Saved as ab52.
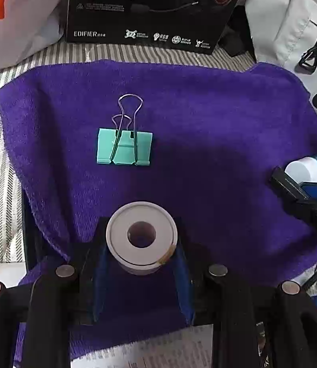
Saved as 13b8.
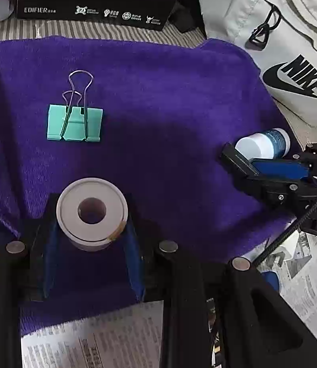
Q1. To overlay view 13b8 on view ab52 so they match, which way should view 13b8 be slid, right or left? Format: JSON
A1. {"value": "right"}

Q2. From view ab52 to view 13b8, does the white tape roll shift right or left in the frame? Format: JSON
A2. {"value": "left"}

